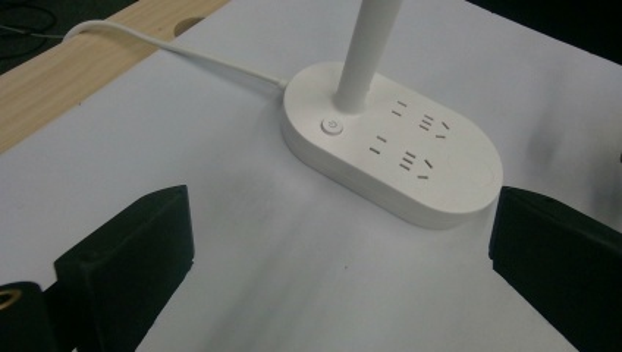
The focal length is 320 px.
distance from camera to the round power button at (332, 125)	236 millimetres
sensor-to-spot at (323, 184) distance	248 millimetres
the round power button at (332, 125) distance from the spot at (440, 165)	85 millimetres
